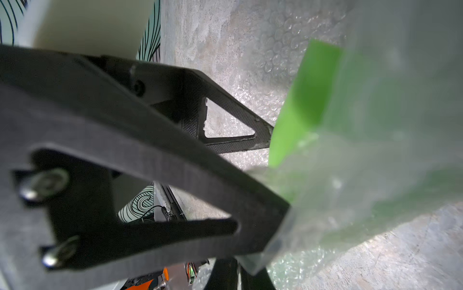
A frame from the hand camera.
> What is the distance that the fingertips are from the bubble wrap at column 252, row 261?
Around 31 mm.
